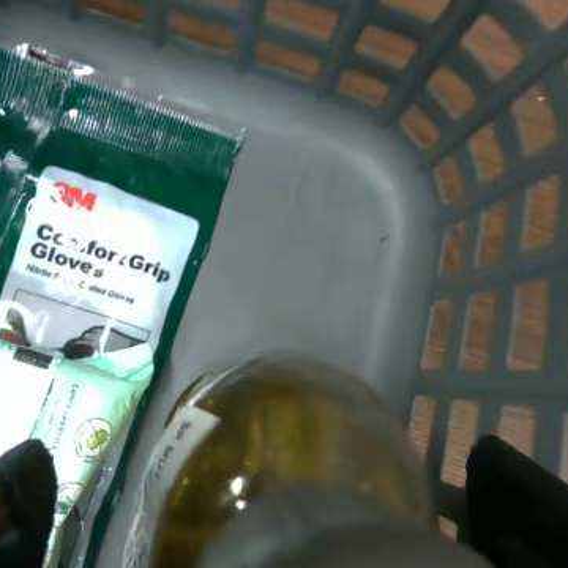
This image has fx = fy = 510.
Where is the basket at <493, 231> relative to my fingertips, in my own frame? Answer in a sentence. Relative to the gripper's fingertips, the basket at <493, 231> is positioned 2.9 inches right, 0.6 inches up and 3.4 inches forward.
